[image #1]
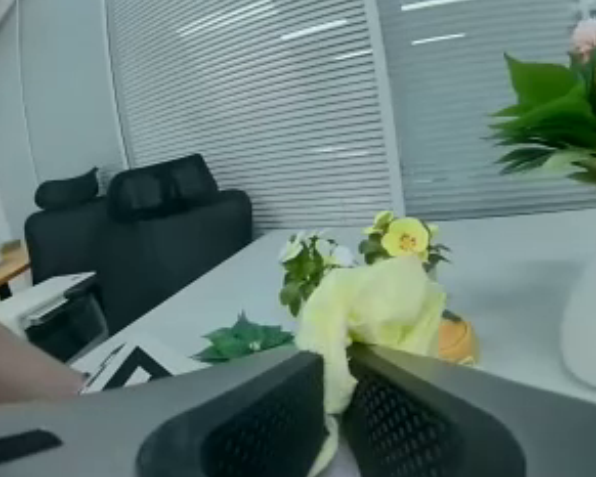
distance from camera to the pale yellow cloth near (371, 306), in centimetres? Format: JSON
{"value_cm": 10.7}
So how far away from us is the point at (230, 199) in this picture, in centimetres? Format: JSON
{"value_cm": 96.5}
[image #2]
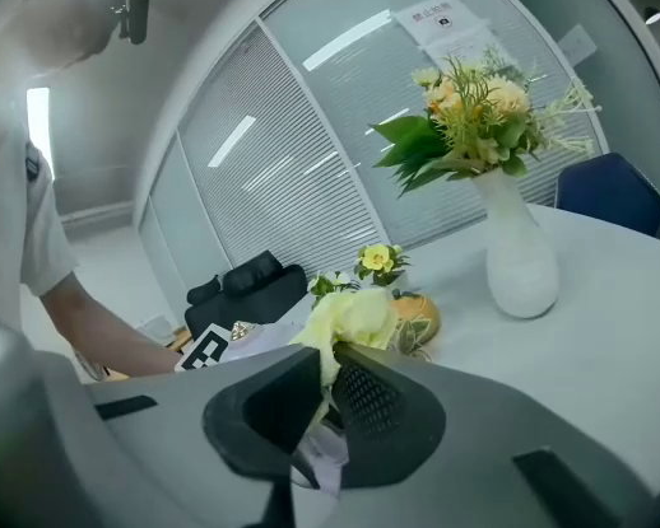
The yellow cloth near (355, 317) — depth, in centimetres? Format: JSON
{"value_cm": 10.8}
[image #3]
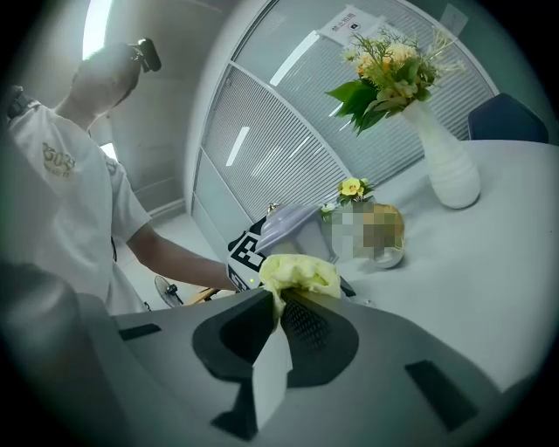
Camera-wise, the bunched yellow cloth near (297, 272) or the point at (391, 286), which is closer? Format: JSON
{"value": "bunched yellow cloth near (297, 272)"}
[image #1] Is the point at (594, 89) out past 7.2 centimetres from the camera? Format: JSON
{"value": true}
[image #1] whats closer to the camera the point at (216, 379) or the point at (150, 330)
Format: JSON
{"value": "point at (216, 379)"}
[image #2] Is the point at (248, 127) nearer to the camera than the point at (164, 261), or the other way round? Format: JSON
{"value": "point at (248, 127)"}
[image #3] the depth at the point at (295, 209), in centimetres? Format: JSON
{"value_cm": 11.7}
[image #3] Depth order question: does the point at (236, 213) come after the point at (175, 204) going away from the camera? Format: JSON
{"value": false}
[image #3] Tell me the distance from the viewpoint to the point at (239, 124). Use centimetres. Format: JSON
{"value_cm": 102.5}
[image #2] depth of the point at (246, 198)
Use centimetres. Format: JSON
{"value_cm": 108.4}
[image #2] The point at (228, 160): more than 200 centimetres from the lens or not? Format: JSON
{"value": false}
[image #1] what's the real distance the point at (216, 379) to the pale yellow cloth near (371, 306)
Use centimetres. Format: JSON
{"value_cm": 5.6}
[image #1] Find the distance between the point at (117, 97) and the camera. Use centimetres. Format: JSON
{"value_cm": 116.3}
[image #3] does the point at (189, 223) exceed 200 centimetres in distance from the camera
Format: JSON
{"value": true}
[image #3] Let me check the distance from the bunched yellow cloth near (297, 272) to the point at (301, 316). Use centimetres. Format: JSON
{"value_cm": 3.3}
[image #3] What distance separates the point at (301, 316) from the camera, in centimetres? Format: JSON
{"value_cm": 7.7}
